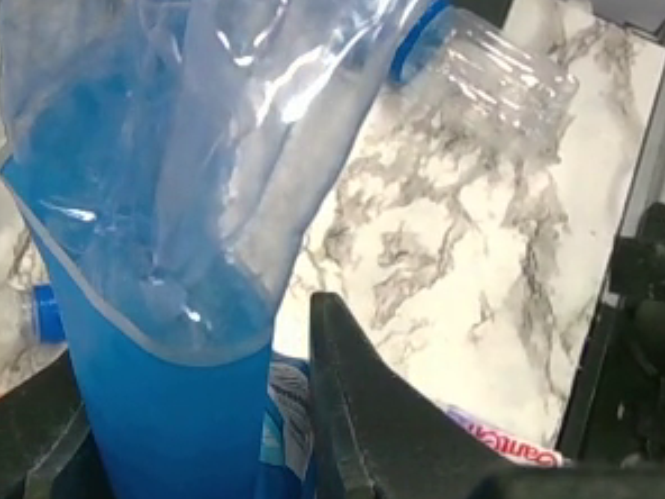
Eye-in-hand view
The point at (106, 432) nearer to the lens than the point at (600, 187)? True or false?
True.
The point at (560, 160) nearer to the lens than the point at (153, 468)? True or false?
False.
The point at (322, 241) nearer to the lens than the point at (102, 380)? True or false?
False.
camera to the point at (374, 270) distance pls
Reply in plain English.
The camera is 52.1 centimetres from the point at (374, 270).
